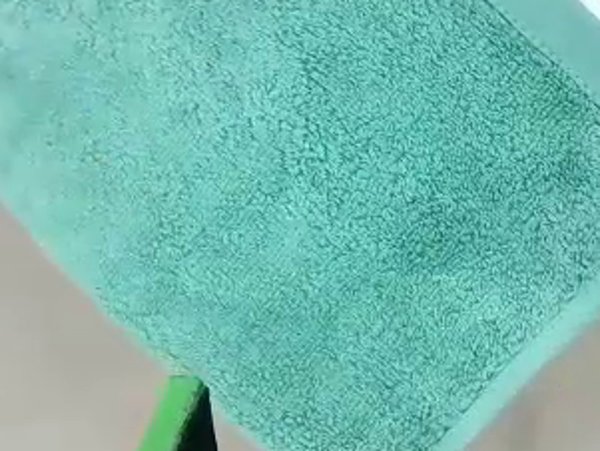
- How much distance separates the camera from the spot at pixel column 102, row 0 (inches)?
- approximately 8.9 in
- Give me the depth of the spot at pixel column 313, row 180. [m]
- approximately 0.215 m
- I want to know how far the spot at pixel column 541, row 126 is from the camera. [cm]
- approximately 18.9 cm
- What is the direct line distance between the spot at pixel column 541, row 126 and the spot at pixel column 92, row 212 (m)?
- approximately 0.152 m
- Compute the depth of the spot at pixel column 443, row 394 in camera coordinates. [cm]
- approximately 22.2 cm
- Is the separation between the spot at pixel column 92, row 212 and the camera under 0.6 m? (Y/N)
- Y
